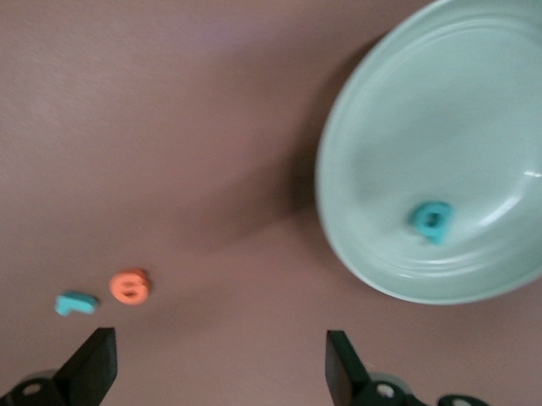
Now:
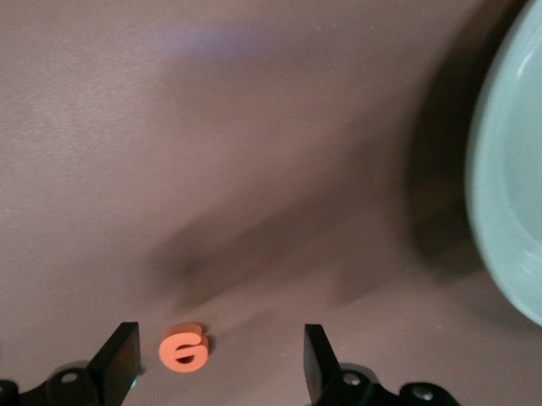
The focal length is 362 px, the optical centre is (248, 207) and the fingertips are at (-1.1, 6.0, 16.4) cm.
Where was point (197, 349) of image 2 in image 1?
[140, 288]
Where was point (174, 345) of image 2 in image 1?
[122, 283]
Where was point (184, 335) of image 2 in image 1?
[131, 277]
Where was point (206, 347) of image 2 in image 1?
[147, 288]
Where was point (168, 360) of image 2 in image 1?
[116, 293]
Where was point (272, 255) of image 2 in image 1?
[198, 225]
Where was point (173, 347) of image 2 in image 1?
[122, 285]
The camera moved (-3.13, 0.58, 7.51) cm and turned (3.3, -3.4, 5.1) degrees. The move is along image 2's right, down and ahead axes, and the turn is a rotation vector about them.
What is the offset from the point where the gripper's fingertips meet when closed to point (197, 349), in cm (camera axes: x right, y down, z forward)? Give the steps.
Same point in image 1: (140, 288)
Lens distortion: small
With the camera's turn undone = (140, 288) rotated by (-3.3, 3.4, -5.1) degrees = (170, 317)
Shift in y = 317 − 349 = -32 px
Pixels from centre = 317 − 207 = 110 px
Depth = (focal length × move down − pixels from centre × move ahead) / shift = (362 × 0.58 − 110 × 7.51) / (-32) = (209.96 − 826.1) / (-32) = -616.14 / (-32) = 19.3 cm
Right of the camera = (x − centre x) × depth / focal length = (197 − 248) × 19.3 / 362 = -2.7 cm
Down from the camera = (y − centre y) × depth / focal length = (349 − 207) × 19.3 / 362 = 7.6 cm
Offset = (right, down, depth) − fingertips = (-2.7, 7.6, 19.3) − (-1.1, 6.0, 16.4) = (-1.6, 1.6, 2.9) cm
Between the fingers? no
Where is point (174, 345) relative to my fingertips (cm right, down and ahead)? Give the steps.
Same point in image 1: (122, 283)
Lens distortion: small
With the camera's turn undone = (122, 283) rotated by (-3.3, 3.4, -5.1) degrees = (152, 313)
Shift in y = 313 − 345 = -32 px
Pixels from centre = 313 − 207 = 106 px
Depth = (focal length × move down − pixels from centre × move ahead) / shift = (362 × 0.58 − 106 × 7.51) / (-32) = (209.96 − 796.06) / (-32) = -586.1 / (-32) = 18.3 cm
Right of the camera = (x − centre x) × depth / focal length = (174 − 248) × 18.3 / 362 = -3.7 cm
Down from the camera = (y − centre y) × depth / focal length = (345 − 207) × 18.3 / 362 = 7.0 cm
Offset = (right, down, depth) − fingertips = (-3.7, 7.0, 18.3) − (-1.1, 6.0, 16.4) = (-2.6, 1.0, 1.9) cm
Between the fingers? no
